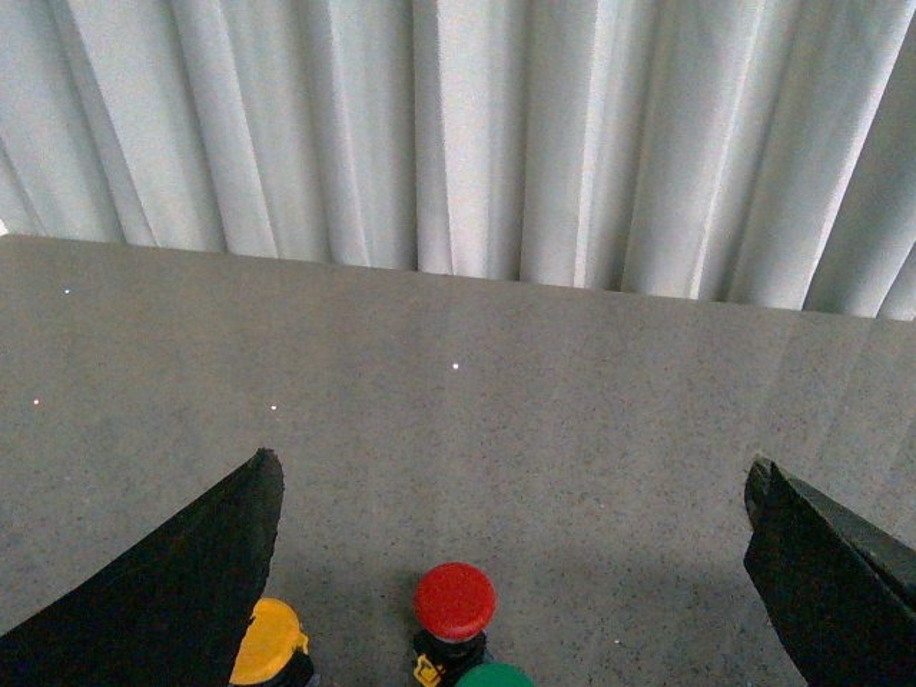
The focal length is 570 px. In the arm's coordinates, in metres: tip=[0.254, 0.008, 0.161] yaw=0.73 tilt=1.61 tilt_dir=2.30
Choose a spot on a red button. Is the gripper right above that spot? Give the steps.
Red button: at (455, 603)
Spot straight below the gripper: below the image
Gap right in the image ≈ -0.005 m
Gap up in the image ≈ 0.099 m
Image right, in the arm's axes = (cos(yaw), sin(yaw)) = (cos(0.73), sin(0.73)) = (0.745, 0.667)
Image up, in the arm's axes = (-sin(yaw), cos(yaw)) = (-0.667, 0.745)
Move = gap right × image right + gap up × image up = -0.005 × (0.745, 0.667) + 0.099 × (-0.667, 0.745) = (-0.070, 0.070) m
Goal = tip + move = (0.254, 0.008) + (-0.070, 0.070) = (0.184, 0.078) m
Distance to move = √((-0.070)² + 0.070²) = 0.099 m
Lined up (within 0.02 m)? 0.099 ≥ 0.02, so no
